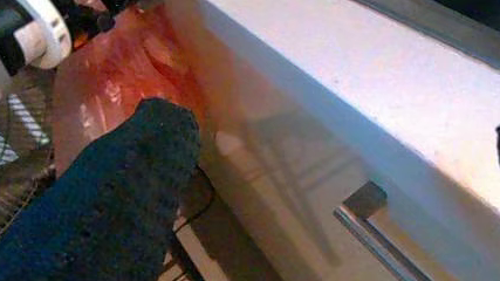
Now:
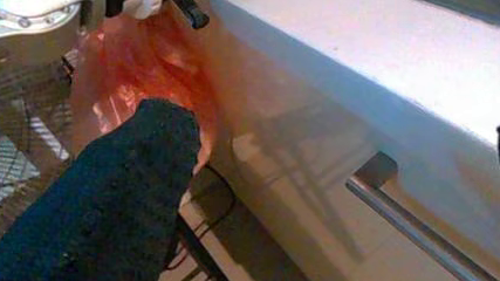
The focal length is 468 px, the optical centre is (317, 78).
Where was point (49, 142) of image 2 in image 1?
[30, 126]
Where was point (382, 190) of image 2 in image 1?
[369, 221]
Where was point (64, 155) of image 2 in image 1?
[45, 140]
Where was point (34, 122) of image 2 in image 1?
[14, 109]
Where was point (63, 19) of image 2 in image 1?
moved
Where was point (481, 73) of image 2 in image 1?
[482, 122]
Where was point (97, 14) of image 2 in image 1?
moved
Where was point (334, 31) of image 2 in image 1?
[333, 58]
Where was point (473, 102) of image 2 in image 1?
[472, 154]
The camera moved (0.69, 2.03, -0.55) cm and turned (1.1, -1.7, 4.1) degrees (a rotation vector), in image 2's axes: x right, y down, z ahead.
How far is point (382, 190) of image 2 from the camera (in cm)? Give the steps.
Same point in image 1: (369, 221)
Lens distortion: small
Corrected for the turn = (369, 221) rotated by (-1.1, 1.7, -4.1) degrees = (394, 227)
Parallax in y = 227 − 190 = 37 px
Pixels from centre = 227 − 78 = 149 px
Depth = (focal length × move down − pixels from centre × move ahead) / parallax = (468 × 2.03 − 149 × (-0.55)) / 37 = (950.04 − (-81.95)) / 37 = 1031.99 / 37 = 27.9 cm
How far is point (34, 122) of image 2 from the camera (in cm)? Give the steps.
Same point in image 1: (14, 109)
Lens distortion: small
Corrected for the turn = (14, 109) rotated by (-1.1, 1.7, -4.1) degrees = (36, 138)
Parallax in y = 138 − 122 = 16 px
Pixels from centre = 138 − 78 = 60 px
Depth = (focal length × move down − pixels from centre × move ahead) / parallax = (468 × 2.03 − 60 × (-0.55)) / 16 = (950.04 − (-33)) / 16 = 983.04 / 16 = 61.4 cm
